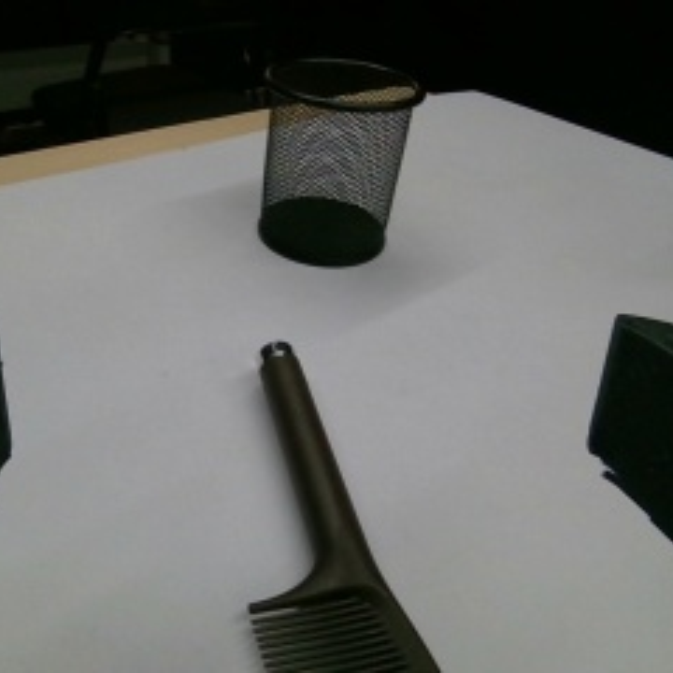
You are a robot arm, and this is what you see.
Judging sizes from this photo as if everything were the same distance away, would you underestimate or overestimate the size of the cup relative to the dark rigid plastic comb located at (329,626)? Answer: underestimate
If objects were handed over in order from the top of the image to the bottom, which of the cup or the dark rigid plastic comb would be handed over last? Answer: the dark rigid plastic comb
Reading the photo row by row from the bottom, which of the dark rigid plastic comb or the cup would you reach first? Answer: the dark rigid plastic comb
Would a camera move just long enough to touch the dark rigid plastic comb be too short to touch the cup? Answer: yes
